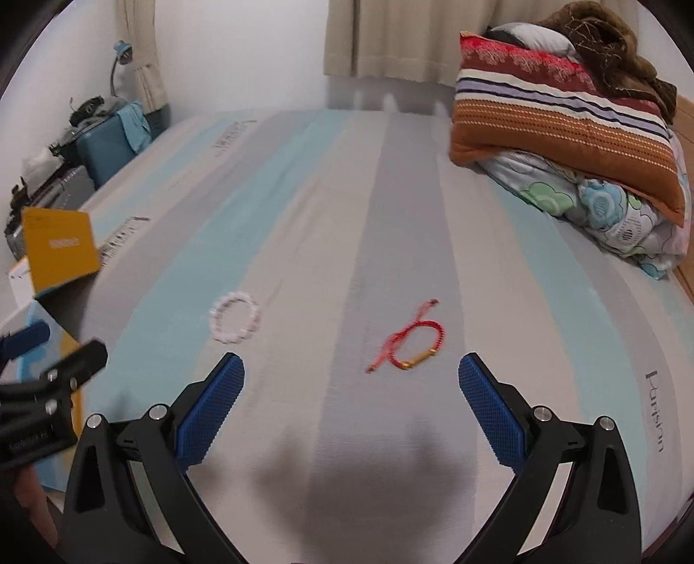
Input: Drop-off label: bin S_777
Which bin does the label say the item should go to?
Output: The item should go to bin S_777.
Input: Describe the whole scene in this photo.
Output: A bed with a striped surface in blue, grey and cream fills most of the view, with two bracelets lying on it. Folded bedding and a striped orange-brown pillow are piled at the far right, and assorted belongings sit along the left side. Black gripper jaws with blue pads reach in from the bottom edge.
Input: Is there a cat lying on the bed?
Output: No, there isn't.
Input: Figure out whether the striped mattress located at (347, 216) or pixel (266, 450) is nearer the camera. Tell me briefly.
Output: Pixel (266, 450).
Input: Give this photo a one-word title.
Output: Bracelets
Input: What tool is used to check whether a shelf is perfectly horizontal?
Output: A spirit level.
